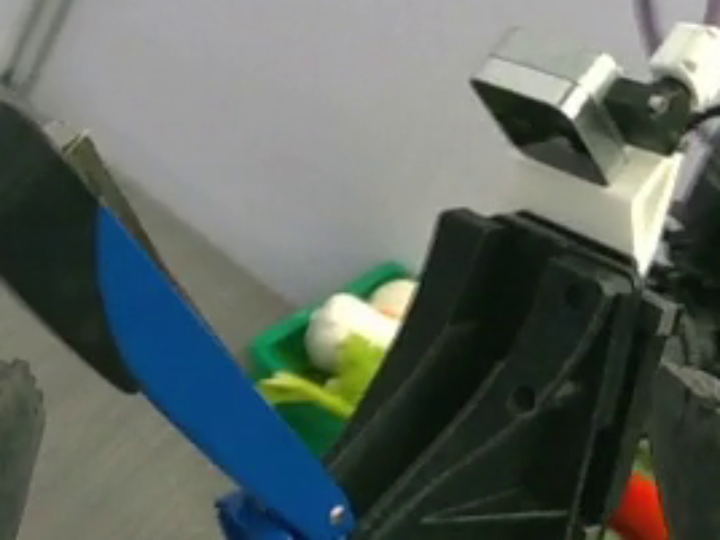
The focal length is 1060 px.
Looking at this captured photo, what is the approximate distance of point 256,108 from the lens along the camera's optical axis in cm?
91.4

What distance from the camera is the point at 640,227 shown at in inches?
12.53

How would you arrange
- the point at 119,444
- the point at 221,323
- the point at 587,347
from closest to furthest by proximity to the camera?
1. the point at 587,347
2. the point at 119,444
3. the point at 221,323

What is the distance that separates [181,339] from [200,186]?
72.3 centimetres

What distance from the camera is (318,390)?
68.9 centimetres

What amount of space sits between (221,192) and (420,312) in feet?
2.075

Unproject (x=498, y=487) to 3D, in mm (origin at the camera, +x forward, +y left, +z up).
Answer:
(310, -41, -64)

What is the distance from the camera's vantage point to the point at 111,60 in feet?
3.098

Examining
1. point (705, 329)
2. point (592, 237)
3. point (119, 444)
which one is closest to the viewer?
point (592, 237)

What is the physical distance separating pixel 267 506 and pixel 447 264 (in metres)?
0.102

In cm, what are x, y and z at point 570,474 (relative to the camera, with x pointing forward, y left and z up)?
(31.6, -6.3, -6.1)

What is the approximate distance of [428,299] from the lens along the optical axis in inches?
13.36

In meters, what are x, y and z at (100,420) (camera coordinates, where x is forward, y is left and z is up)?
(0.671, 0.164, -0.095)

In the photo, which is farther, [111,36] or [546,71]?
[111,36]

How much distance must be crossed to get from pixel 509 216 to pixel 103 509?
0.372 meters

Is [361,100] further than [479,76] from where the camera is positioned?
Yes

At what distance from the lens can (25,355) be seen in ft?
2.227

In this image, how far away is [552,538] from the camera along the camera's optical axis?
1.067ft

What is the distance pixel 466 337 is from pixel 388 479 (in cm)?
5.1

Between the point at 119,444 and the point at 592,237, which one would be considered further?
the point at 119,444

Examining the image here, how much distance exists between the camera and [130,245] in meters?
0.228

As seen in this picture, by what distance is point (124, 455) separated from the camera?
2.156ft

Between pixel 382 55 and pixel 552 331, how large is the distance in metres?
0.593
